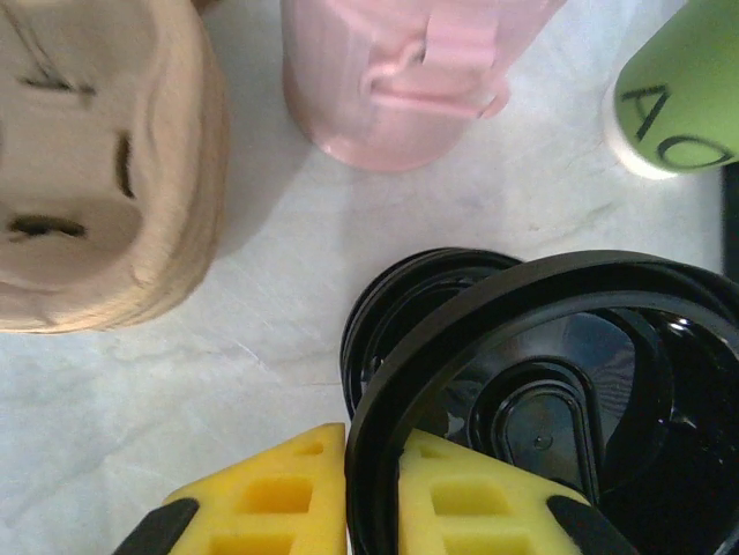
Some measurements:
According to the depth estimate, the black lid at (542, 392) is 9.2 centimeters from the camera.
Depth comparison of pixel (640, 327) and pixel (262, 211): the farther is pixel (262, 211).
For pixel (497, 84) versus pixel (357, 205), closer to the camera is pixel (497, 84).
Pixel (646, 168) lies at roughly 22.4 centimeters from the camera.
